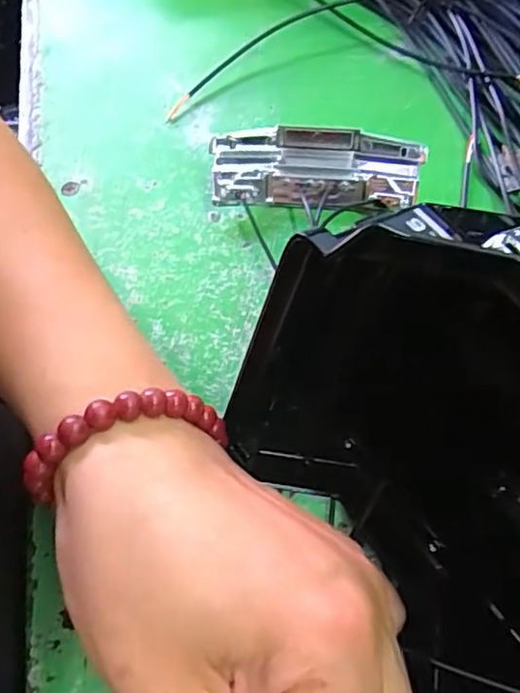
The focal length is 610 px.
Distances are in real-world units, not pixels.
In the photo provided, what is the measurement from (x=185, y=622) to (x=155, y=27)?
14.26 inches

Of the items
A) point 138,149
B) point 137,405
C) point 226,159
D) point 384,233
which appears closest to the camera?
point 384,233

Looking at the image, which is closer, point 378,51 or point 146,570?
point 146,570

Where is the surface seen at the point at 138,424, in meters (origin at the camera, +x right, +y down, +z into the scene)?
(-0.033, 0.021, 0.168)

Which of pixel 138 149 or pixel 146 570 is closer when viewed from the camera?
pixel 146 570

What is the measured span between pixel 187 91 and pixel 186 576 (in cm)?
27.7

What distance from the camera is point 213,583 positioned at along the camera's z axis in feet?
0.46

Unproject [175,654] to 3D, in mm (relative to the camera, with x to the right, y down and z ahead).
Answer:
(-19, 70, 141)

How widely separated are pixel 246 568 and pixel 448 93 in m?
0.28

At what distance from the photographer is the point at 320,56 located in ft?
1.14

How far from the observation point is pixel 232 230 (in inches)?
11.48

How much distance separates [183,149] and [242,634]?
249 millimetres

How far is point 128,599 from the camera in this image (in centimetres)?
14.2

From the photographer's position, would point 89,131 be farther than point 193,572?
Yes

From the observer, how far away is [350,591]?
14.6 centimetres

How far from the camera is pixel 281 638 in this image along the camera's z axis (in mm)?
137

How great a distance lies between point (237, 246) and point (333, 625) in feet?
0.61

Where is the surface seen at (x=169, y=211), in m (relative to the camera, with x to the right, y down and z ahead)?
(-0.045, -0.067, 0.301)

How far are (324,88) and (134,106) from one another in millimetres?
108

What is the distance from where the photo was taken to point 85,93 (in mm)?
343

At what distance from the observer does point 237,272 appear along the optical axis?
0.921 ft

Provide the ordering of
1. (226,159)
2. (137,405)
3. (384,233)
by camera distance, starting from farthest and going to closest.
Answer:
1. (226,159)
2. (137,405)
3. (384,233)

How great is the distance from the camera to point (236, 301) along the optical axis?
27.3cm
